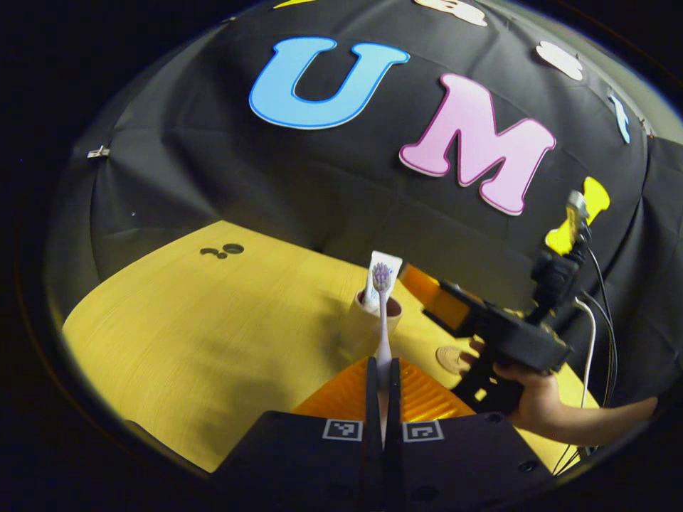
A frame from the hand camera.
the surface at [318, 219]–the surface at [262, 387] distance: 44.0 cm
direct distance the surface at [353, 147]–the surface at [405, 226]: 24.4 cm
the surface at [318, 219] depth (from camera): 55.8 cm
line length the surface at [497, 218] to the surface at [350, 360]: 50.4 cm
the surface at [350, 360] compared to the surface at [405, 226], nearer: the surface at [350, 360]
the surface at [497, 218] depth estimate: 47.0 cm
